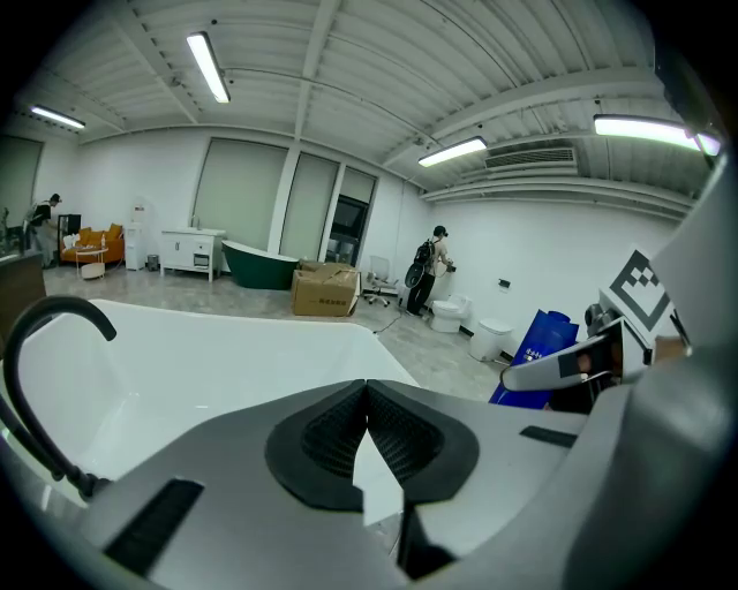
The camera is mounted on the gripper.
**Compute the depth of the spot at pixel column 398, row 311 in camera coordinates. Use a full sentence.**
Looking through the camera, the spot at pixel column 398, row 311 is about 124.0 inches away.

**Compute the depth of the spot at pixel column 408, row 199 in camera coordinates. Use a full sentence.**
Looking through the camera, the spot at pixel column 408, row 199 is about 140.3 inches away.

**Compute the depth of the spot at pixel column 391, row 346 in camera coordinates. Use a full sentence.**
Looking through the camera, the spot at pixel column 391, row 346 is about 74.0 inches away.

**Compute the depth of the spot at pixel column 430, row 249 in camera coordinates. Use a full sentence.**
Looking through the camera, the spot at pixel column 430, row 249 is about 112.8 inches away.

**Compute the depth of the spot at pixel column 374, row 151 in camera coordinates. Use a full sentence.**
Looking through the camera, the spot at pixel column 374, row 151 is about 108.0 inches away.

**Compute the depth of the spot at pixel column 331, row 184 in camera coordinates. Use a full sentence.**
Looking through the camera, the spot at pixel column 331, row 184 is about 119.7 inches away.

